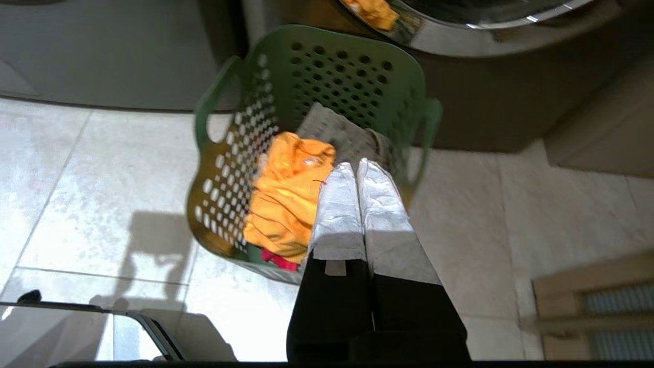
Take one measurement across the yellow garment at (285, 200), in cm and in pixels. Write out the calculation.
Real size ~ 20.6 cm
Endpoints: (270, 251), (304, 139)
Size in the image = sqrt((304 - 270)**2 + (251 - 139)**2) = 117 px
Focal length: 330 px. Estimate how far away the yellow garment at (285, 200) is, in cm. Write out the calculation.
Depth = focal length * real size / size in the image = 330 * 20.6 / 117 = 58.1 cm
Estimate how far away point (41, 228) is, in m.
0.664
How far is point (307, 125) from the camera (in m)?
0.614
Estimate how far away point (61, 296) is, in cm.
61.9
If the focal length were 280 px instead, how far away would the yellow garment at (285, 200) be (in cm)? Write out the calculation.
Depth = focal length * real size / size in the image = 280 * 20.6 / 117 = 49.3 cm
